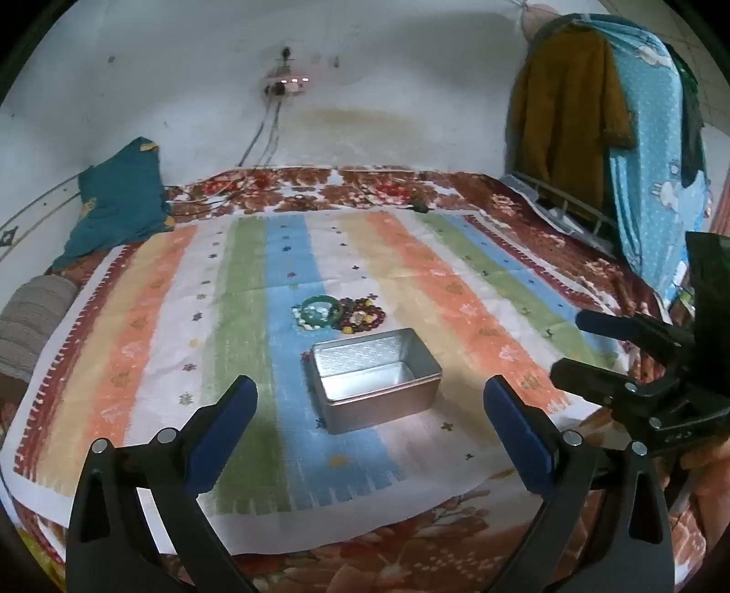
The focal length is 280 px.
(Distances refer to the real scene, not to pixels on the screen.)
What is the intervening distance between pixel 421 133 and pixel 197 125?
0.975 meters

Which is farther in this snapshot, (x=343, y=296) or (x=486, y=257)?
(x=486, y=257)

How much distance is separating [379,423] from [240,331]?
0.265m

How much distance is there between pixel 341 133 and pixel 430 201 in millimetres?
469

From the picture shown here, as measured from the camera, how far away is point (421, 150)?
3.782ft

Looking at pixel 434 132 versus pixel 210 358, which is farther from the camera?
pixel 434 132

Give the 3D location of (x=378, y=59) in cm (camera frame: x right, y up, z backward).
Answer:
(3.3, 99.6, -83.9)

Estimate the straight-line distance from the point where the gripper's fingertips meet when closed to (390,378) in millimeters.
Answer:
263

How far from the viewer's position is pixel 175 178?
0.882 m

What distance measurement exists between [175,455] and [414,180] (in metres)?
1.253

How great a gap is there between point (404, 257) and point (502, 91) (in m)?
1.184

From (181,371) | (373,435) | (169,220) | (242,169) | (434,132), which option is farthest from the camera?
(434,132)

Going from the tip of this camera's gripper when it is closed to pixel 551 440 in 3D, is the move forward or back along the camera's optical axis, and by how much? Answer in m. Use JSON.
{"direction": "back", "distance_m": 0.067}

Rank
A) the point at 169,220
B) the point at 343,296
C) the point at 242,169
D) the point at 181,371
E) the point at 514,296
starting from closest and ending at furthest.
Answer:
the point at 181,371
the point at 343,296
the point at 514,296
the point at 169,220
the point at 242,169

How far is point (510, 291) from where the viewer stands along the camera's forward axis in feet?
2.034

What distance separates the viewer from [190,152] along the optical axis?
2.787 feet

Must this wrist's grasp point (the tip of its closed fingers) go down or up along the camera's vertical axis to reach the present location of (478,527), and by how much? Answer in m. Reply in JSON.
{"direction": "down", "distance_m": 0.164}

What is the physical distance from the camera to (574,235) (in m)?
0.971

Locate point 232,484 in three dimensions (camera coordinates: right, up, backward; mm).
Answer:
(-148, -197, -226)

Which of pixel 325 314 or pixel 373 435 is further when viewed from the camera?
pixel 325 314

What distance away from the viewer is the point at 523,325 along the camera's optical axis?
0.517 metres

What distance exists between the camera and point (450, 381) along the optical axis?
0.387 metres

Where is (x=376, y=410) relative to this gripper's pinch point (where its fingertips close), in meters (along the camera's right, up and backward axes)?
(0.007, -0.089, -0.171)

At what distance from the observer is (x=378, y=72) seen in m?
0.880

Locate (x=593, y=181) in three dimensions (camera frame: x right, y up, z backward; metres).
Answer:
(0.946, 0.506, -0.823)

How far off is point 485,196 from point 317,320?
105.1 centimetres

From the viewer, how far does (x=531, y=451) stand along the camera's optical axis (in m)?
0.066
